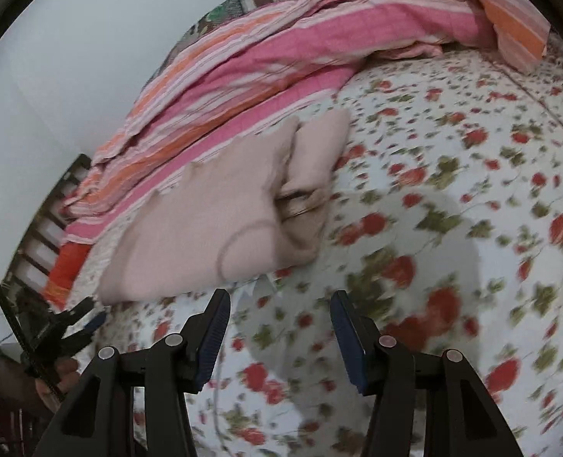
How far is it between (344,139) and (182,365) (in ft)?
0.761

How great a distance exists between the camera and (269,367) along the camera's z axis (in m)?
0.123

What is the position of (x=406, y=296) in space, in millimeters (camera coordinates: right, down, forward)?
(62, 33, 103)

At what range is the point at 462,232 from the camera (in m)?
0.103

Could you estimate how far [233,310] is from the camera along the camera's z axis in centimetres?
16.1

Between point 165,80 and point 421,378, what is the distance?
0.614 m

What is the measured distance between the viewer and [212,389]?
13.7 centimetres

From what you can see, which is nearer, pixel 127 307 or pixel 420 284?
pixel 420 284

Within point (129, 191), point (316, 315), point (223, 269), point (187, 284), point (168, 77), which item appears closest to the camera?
point (316, 315)

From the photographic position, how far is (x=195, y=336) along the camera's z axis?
79 mm

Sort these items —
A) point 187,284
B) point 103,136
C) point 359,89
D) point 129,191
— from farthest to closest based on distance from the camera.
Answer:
point 103,136
point 129,191
point 359,89
point 187,284

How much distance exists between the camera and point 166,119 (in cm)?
45.5

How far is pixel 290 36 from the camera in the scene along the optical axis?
0.298m

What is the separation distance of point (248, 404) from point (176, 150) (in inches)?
21.94

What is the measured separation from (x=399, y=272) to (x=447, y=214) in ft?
0.157

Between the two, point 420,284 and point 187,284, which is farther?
point 187,284

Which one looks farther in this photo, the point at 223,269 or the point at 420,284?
the point at 223,269

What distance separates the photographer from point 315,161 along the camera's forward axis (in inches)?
7.75

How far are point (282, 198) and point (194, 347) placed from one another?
0.428 feet

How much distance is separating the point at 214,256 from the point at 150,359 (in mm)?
100

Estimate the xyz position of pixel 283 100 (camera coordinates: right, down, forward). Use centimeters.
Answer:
(0.3, -22.6, 37.6)

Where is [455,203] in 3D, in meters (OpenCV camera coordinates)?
(0.106, -0.016, 0.116)

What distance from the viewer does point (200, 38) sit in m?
0.390
